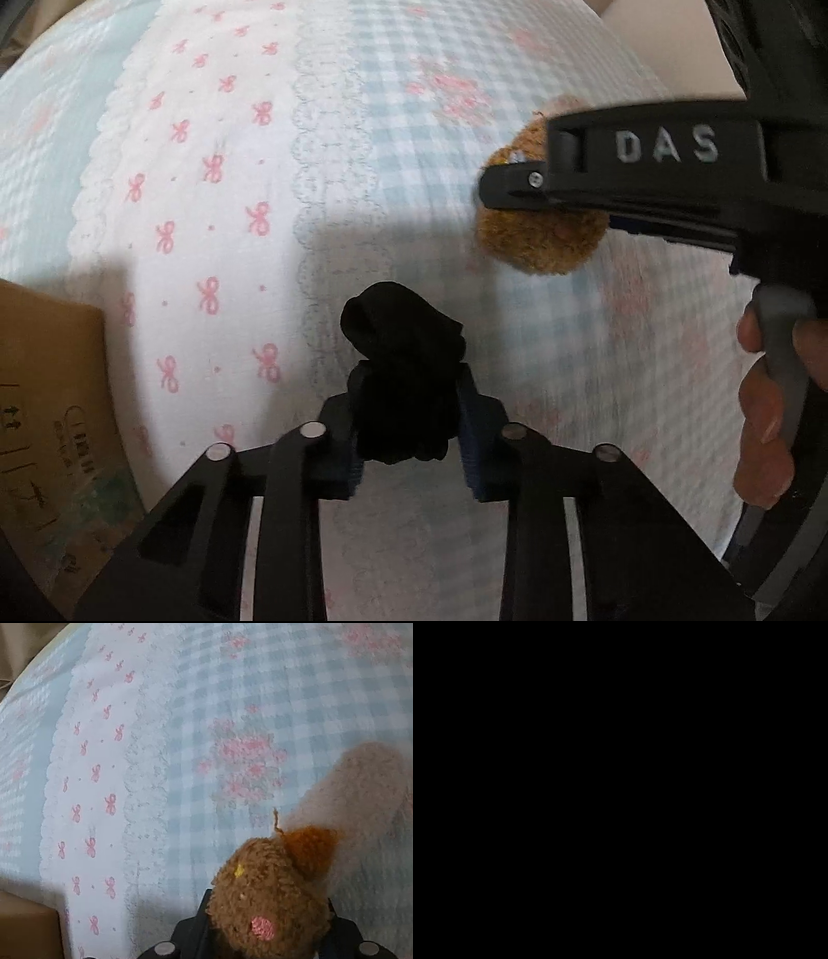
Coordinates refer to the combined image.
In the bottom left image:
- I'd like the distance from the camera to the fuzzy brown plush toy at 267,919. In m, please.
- About 0.076 m
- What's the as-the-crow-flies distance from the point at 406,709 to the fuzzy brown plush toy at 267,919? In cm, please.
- About 12.6 cm
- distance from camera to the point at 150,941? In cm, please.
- About 14.9 cm
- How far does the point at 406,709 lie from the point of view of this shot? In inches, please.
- About 4.3 in
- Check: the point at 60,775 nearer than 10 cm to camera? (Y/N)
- N
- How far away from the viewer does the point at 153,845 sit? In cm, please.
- About 16.3 cm
